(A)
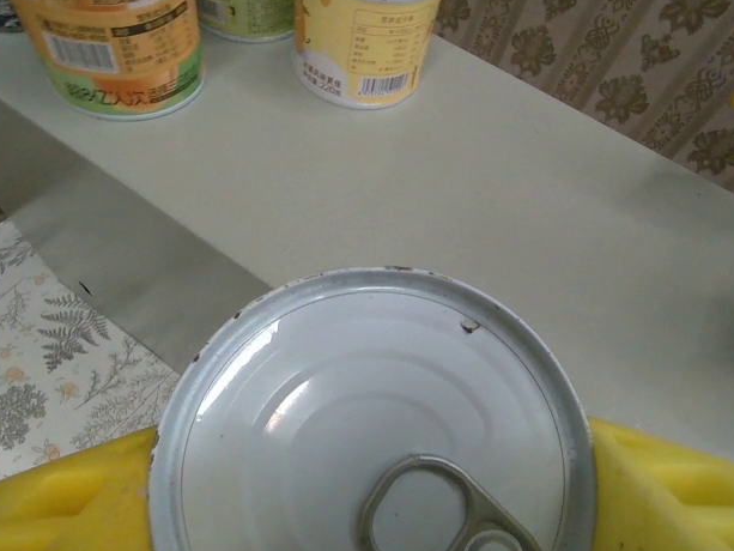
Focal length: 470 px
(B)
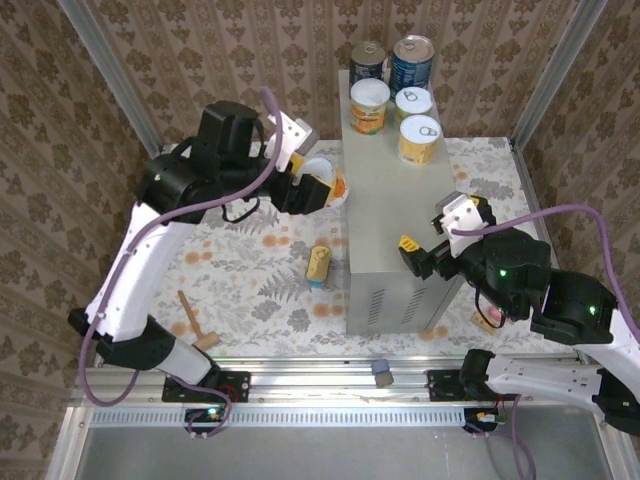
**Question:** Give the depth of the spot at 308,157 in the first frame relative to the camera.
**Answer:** 23 centimeters

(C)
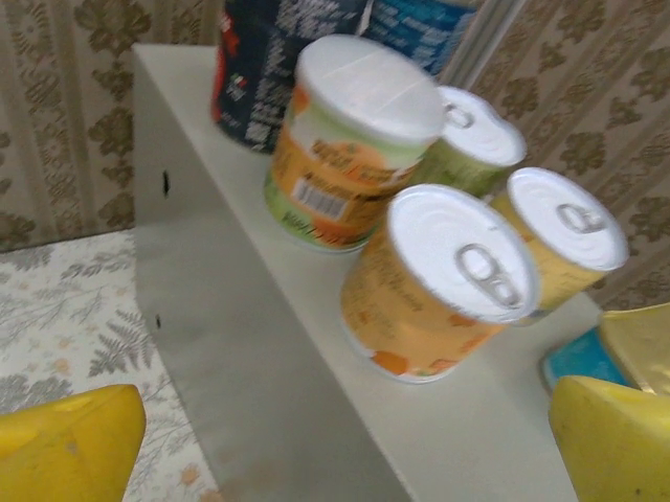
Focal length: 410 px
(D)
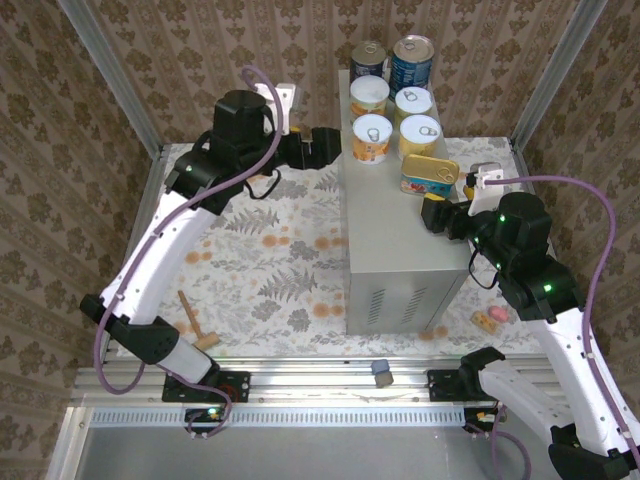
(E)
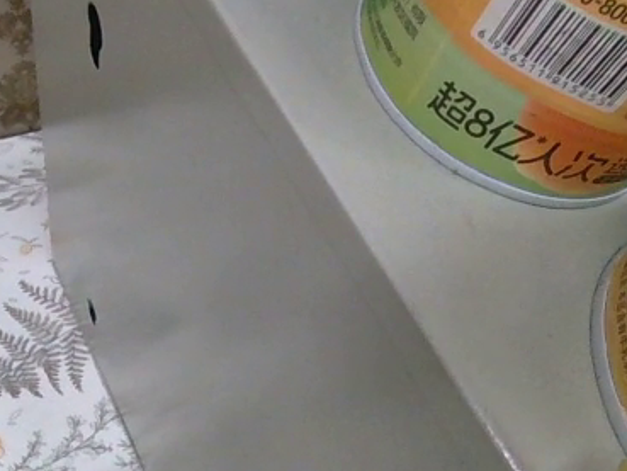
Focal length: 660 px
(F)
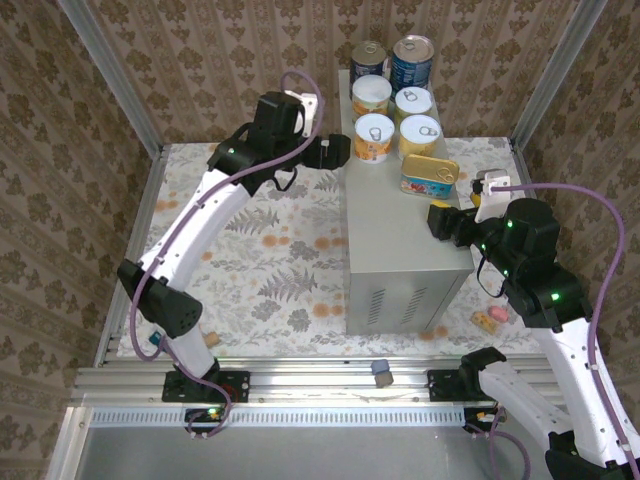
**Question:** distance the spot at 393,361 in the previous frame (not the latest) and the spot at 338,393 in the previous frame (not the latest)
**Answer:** 3 centimeters

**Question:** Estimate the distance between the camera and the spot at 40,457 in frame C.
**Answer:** 7 centimeters

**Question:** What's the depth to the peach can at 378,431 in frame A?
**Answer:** 8 centimeters

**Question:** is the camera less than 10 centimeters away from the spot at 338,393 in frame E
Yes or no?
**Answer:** No

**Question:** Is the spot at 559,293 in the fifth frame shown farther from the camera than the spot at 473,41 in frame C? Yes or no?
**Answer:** No

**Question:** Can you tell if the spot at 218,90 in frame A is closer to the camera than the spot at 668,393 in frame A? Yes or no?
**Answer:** No

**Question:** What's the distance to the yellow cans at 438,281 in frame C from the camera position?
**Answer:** 16 centimeters

